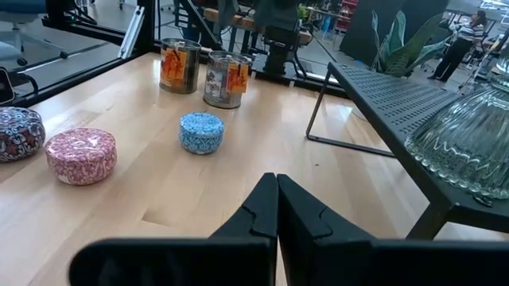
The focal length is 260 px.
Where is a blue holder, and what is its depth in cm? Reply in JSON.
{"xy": [202, 126], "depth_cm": 34.9}
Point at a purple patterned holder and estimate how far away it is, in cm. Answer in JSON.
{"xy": [21, 128], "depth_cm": 26.1}
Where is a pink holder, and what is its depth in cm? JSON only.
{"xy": [80, 148], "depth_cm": 25.6}
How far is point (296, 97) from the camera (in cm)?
64.0
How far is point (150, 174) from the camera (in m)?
0.30
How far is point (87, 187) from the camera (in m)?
0.26
